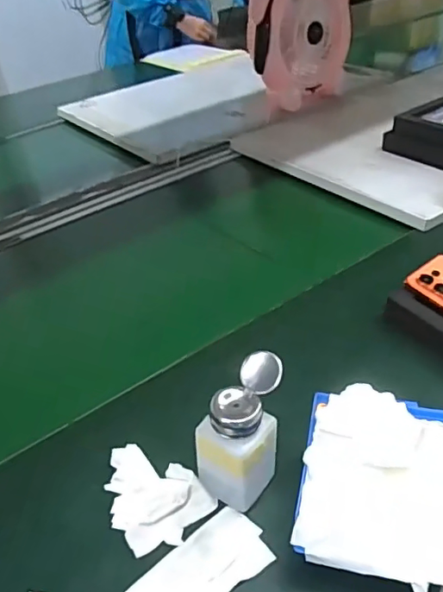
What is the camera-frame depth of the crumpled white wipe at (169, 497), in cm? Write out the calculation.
Edges: (111, 450), (183, 535)
Real size across the line of sight ≈ 9.7 cm
Apparent size = √((183 - 111)² + (535 - 450)²) = 111 px
Focal length ≈ 540 px
Distance from the camera = focal length × real size / apparent size = 540 × 9.7 / 111 = 47.2 cm
